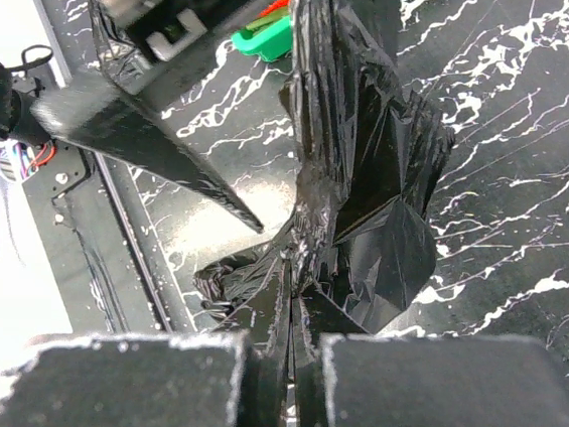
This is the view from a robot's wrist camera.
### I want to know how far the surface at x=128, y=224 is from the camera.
Somewhere near 51.3 centimetres.

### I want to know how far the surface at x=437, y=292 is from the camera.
Somewhere near 38.9 centimetres.

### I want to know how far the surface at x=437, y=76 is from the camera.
Somewhere near 40.9 centimetres.

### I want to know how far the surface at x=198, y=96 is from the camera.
Somewhere near 49.5 centimetres.

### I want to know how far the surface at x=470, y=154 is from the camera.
Somewhere near 39.2 centimetres.

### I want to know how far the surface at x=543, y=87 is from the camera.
Somewhere near 37.7 centimetres.

